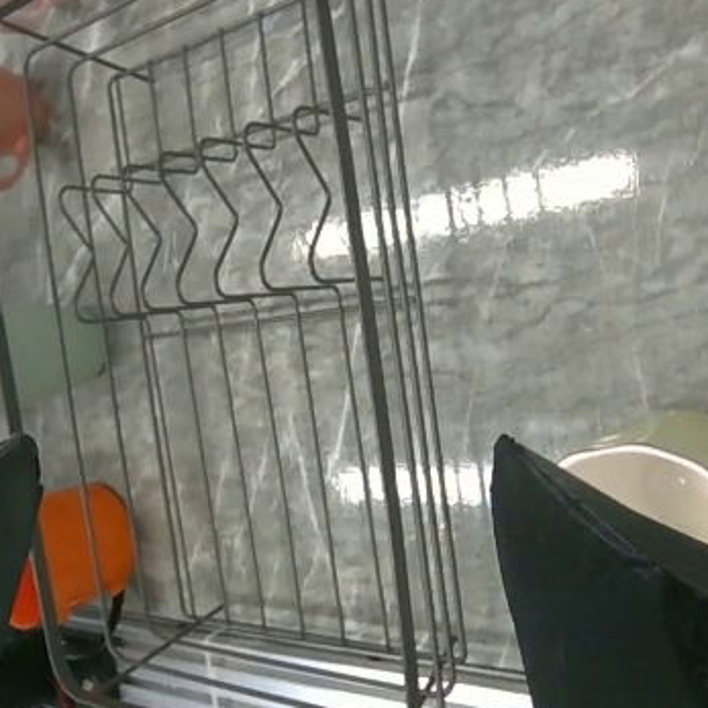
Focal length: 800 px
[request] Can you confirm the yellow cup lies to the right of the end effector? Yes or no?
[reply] yes
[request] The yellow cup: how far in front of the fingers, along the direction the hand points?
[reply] 5.7 cm
